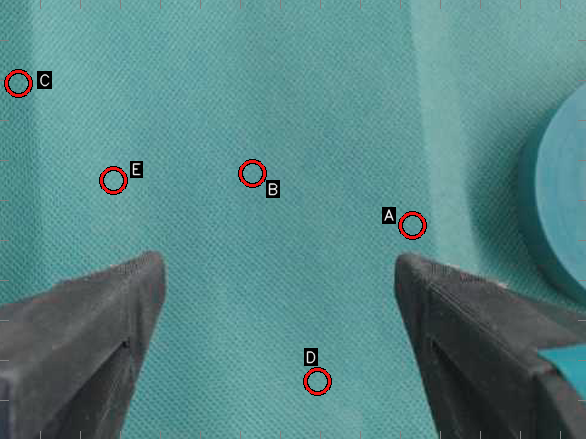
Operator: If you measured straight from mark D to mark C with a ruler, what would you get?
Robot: 125 mm
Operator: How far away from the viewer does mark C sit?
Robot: 229 mm
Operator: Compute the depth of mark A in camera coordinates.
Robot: 230 mm
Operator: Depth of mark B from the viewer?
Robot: 229 mm
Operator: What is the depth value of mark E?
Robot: 227 mm
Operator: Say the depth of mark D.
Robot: 222 mm
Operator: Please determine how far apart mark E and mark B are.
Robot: 41 mm
